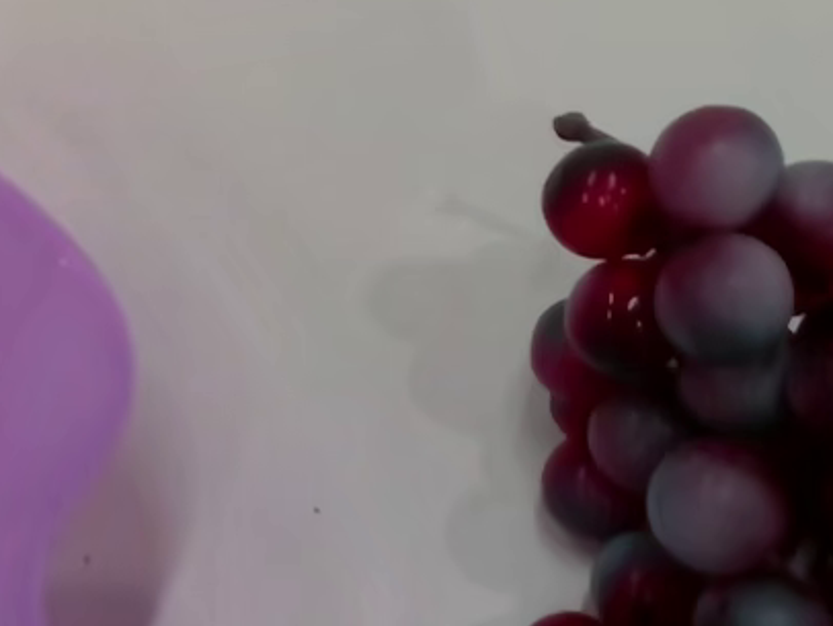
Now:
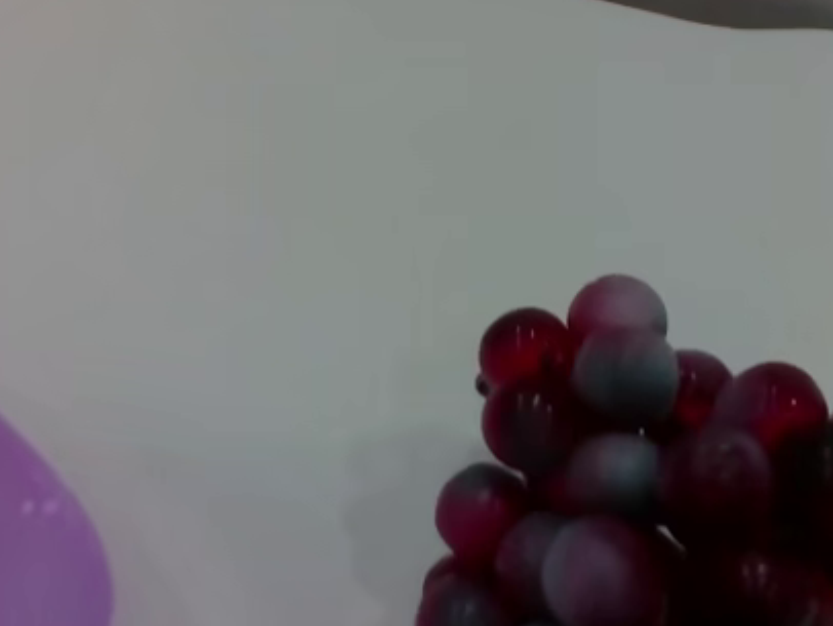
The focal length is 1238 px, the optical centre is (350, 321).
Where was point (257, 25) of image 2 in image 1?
out of view
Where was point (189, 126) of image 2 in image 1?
out of view
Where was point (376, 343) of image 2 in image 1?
[420, 13]
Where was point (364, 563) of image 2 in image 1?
[401, 268]
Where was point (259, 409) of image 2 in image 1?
[294, 98]
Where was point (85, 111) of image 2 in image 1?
out of view
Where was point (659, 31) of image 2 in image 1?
out of view
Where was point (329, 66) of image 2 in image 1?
out of view
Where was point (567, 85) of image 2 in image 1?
out of view
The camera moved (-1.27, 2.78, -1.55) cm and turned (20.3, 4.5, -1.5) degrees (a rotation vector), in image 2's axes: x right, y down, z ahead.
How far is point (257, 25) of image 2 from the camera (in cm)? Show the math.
In image 1: out of view, so can't triangulate
Estimated depth ≈ 43.7 cm
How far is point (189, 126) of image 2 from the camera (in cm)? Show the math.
In image 1: out of view, so can't triangulate
Estimated depth ≈ 38.3 cm
